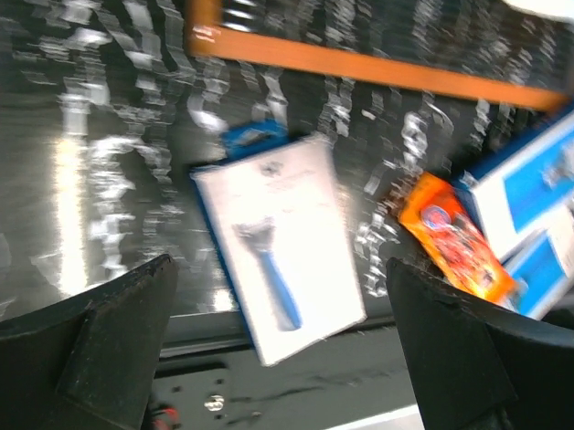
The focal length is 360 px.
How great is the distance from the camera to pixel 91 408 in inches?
3.18

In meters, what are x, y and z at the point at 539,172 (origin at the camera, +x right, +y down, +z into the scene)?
(0.292, -0.050, 0.406)

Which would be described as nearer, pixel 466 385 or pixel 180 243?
pixel 466 385

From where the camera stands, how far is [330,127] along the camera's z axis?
0.343 metres

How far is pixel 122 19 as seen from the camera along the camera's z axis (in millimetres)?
263

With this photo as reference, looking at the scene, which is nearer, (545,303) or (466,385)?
(466,385)

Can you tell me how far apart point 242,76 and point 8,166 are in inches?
7.44

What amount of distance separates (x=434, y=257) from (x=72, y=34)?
1.300 ft

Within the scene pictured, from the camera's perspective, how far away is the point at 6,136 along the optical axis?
0.251 meters

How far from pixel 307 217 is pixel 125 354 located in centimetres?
22.6

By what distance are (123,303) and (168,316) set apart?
0.043m

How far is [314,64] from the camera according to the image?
0.298 metres

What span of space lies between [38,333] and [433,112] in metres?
0.403

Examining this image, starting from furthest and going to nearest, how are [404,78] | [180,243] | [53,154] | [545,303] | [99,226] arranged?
1. [545,303]
2. [404,78]
3. [180,243]
4. [99,226]
5. [53,154]

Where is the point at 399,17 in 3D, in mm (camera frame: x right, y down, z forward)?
(110, -193, 347)

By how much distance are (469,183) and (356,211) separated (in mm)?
126

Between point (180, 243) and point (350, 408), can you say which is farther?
point (350, 408)

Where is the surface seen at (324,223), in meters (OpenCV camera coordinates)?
(0.033, 0.007, 0.320)

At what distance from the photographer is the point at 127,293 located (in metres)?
0.098

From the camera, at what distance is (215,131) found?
0.304 meters

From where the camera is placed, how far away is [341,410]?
0.415m

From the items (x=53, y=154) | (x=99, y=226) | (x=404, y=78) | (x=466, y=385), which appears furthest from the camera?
(x=404, y=78)

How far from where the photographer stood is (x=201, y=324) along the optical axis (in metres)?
0.336
